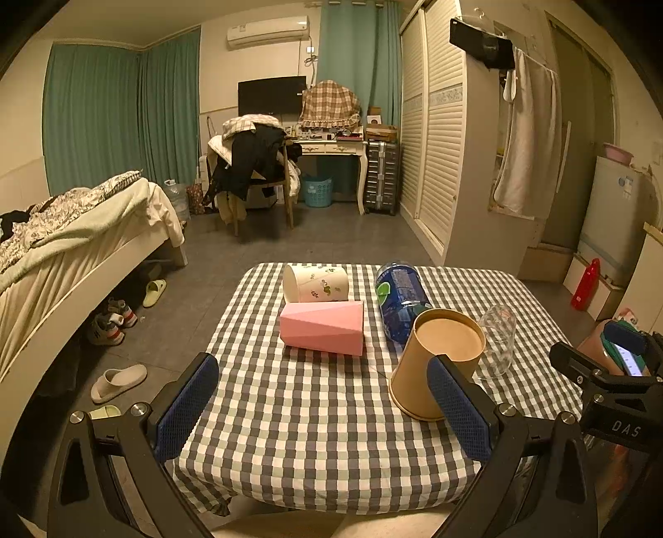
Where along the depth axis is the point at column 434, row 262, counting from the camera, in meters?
about 1.527 meters
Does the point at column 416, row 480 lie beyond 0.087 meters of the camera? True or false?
true
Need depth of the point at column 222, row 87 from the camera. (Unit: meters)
about 2.063 meters
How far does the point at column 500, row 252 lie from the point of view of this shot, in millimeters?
about 1258 millimeters
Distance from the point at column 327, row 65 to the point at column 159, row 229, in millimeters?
about 2286 millimeters
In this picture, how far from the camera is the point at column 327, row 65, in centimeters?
about 190.8 centimeters
